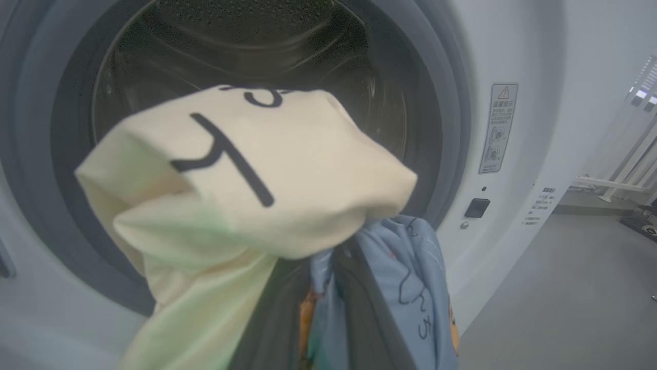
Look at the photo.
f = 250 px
Does the camera see point (67,33) from a shorter distance than point (465,248)? Yes or no?
=> Yes
Please tell me the depth of point (586,348) as seen from the camera. Give it in cm. Number only.
=> 63.2
What's the z-distance of point (477,285) from the camera? Give it in cm. Number only.
=> 29.0
closer to camera: point (477,31) or point (108,294)?
=> point (477,31)
